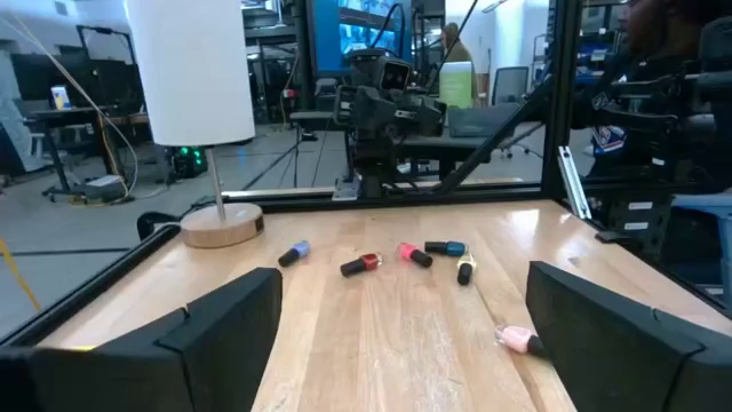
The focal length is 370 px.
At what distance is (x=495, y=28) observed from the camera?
4.715m

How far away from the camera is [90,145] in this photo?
3939mm

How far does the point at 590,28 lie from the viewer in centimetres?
518.1

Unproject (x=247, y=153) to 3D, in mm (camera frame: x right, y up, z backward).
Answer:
(-1596, 737, -4860)

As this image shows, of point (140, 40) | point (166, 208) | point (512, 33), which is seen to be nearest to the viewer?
point (140, 40)

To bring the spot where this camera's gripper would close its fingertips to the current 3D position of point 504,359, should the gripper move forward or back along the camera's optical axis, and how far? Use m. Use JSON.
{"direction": "forward", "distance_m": 0.228}

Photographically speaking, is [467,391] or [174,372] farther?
[467,391]

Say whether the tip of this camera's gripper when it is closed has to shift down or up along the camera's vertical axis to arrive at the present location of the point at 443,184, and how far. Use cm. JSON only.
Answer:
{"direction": "up", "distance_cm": 6.9}

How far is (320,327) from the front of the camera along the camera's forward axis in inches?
15.62

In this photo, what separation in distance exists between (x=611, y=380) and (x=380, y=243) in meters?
0.518

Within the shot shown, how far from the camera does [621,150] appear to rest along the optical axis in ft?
2.537

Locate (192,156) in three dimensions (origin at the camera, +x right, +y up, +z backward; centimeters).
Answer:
(-203.9, 62.2, -426.3)

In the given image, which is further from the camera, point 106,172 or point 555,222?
point 106,172

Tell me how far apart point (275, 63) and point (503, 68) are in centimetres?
292.7

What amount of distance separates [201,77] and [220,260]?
26.9 centimetres

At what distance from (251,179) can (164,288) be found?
11.556ft

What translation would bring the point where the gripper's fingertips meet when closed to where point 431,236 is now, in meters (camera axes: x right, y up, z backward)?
(0.092, -0.024, -0.493)

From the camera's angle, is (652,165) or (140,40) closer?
(140,40)

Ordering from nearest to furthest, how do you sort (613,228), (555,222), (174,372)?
1. (174,372)
2. (555,222)
3. (613,228)

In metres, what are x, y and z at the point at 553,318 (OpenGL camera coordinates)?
(0.046, -0.027, -0.092)

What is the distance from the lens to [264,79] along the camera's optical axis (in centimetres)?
488.6

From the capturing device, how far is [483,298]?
0.431 meters

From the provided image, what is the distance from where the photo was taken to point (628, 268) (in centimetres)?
46.9

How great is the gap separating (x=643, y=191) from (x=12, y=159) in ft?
18.025

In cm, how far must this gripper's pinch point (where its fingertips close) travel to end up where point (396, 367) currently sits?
25.8

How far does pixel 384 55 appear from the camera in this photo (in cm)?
60.4

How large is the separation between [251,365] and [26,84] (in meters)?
4.965
